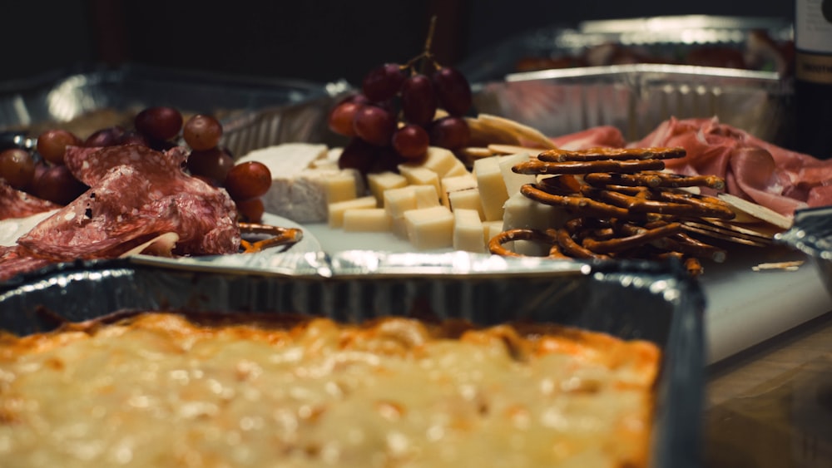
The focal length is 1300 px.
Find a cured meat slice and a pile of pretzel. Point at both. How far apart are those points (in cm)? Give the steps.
Cured meat slice: at (136, 209), depth: about 67.0 cm
Pile of pretzel: at (621, 206), depth: about 66.6 cm
Difference in the image plane: about 25.1 cm
Depth difference = 67.0 - 66.6 = 0.4 cm
Straight-line distance = sqrt(difference in the image plane^2 + depth difference^2) = sqrt(25.1^2 + 0.4^2) = 25.1 cm
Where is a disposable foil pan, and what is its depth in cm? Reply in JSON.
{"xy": [636, 82], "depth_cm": 94.1}
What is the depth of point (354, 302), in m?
0.560
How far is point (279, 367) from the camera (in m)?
0.538
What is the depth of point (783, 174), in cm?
77.6
